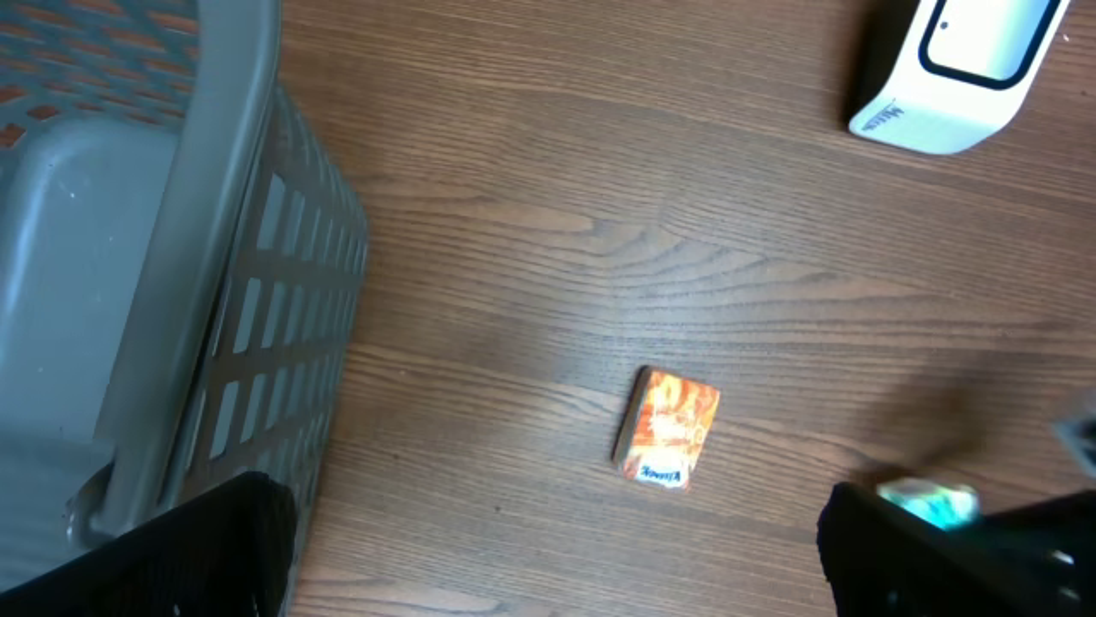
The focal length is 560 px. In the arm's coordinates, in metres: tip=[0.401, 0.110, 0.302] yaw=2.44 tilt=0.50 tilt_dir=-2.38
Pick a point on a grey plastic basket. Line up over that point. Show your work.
Grey plastic basket: at (184, 216)
Where the gripper would land: (523, 375)
Gap right in the image ≈ -0.075 m
Gap up in the image ≈ 0.053 m
Image right, in the arm's axes = (cos(yaw), sin(yaw)) = (cos(2.44), sin(2.44)) = (-0.764, 0.645)
Image up, in the arm's axes = (-sin(yaw), cos(yaw)) = (-0.645, -0.764)
Move = gap right × image right + gap up × image up = -0.075 × (-0.764, 0.645) + 0.053 × (-0.645, -0.764) = (0.023, -0.089) m
New position = tip + move = (0.401, 0.110) + (0.023, -0.089) = (0.424, 0.021) m
Length of the move = √(0.023² + (-0.089)²) = 0.092 m
Lined up before moving (within 0.02 m)? 0.092 ≥ 0.02, so no
